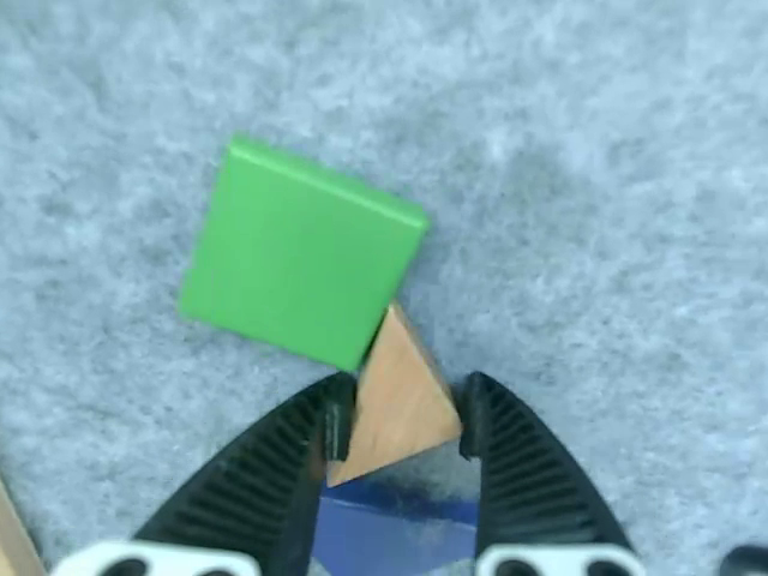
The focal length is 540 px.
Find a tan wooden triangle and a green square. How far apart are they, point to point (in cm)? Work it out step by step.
Tan wooden triangle: pixel (393, 414), depth ≈ 10.8 cm
Green square: pixel (301, 253), depth ≈ 9.5 cm
Offset across the image ≈ 3.5 cm
Depth offset = 10.8 - 9.5 = 1.3 cm
Straight-line distance = √(offset across the image² + depth offset²) = √(3.5² + 1.3²) = 3.7 cm
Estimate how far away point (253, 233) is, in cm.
9.3
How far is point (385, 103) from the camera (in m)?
0.09
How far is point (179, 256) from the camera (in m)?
0.11
